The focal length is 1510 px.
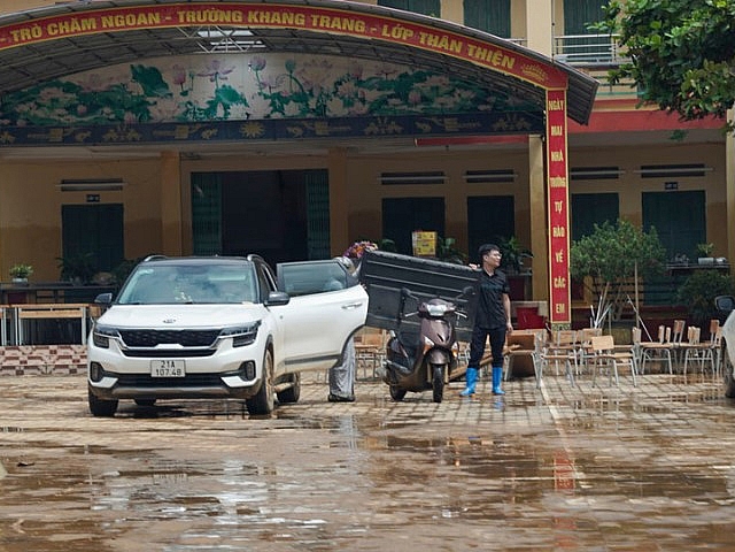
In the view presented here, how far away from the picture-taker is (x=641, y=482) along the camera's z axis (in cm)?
978

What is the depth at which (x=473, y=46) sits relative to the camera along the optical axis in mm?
23002

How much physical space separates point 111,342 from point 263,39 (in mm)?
13211

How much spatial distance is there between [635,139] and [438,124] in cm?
534

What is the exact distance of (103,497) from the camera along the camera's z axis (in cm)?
937

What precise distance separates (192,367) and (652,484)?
5913 mm

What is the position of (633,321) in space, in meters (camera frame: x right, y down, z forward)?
(5.06, 0.86, 28.75)

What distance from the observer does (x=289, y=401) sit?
17346 mm

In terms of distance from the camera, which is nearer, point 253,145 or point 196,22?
point 196,22

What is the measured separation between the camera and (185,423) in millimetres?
14330

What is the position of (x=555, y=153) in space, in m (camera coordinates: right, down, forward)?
(2.88, -1.88, 23.20)

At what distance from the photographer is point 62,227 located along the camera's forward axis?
33942mm

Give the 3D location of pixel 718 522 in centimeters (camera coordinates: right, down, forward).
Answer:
(189, 133, 815)

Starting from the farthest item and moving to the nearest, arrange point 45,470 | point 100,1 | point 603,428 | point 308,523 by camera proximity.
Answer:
point 100,1, point 603,428, point 45,470, point 308,523

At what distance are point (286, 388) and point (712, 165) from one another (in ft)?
58.5

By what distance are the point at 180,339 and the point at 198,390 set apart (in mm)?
513

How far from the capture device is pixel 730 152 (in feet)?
95.8

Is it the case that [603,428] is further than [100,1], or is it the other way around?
[100,1]

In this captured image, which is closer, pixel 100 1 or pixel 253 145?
pixel 100 1

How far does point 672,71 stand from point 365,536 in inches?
512

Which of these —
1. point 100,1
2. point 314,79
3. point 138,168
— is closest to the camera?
point 100,1

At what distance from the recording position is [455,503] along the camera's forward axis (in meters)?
8.96

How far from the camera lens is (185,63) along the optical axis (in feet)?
93.4
